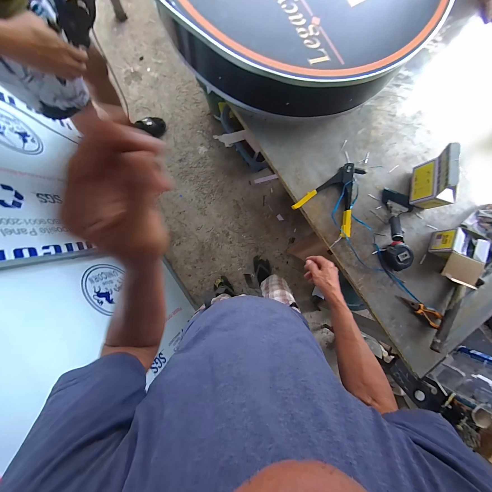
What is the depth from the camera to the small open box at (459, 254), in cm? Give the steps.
Edges: (429, 242), (485, 269)
Actual size across the line of sight ≈ 19.3 cm
Apparent size = √((485 - 429)² + (269 - 242)²) = 62 px
Focal length ≈ 220 px
Depth = focal length · actual size / apparent size = 220 · 19.3 / 62 = 68.5 cm
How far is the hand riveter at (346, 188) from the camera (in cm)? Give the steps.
Edges: (292, 208), (366, 171)
Actual size across the line of sight ≈ 25.9 cm
Apparent size = √((366 - 292)² + (208 - 171)²) = 83 px
Depth = focal length · actual size / apparent size = 220 · 25.9 / 83 = 68.7 cm
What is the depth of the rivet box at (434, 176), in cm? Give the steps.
Edges: (450, 143), (449, 204)
Actual size across the line of sight ≈ 18.4 cm
Apparent size = √((450 - 449)² + (204 - 143)²) = 61 px
Depth = focal length · actual size / apparent size = 220 · 18.4 / 61 = 66.4 cm
